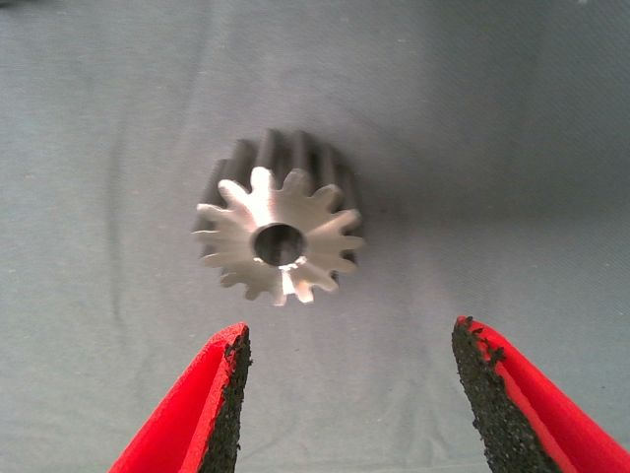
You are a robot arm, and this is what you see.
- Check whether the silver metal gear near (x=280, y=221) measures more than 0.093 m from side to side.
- no
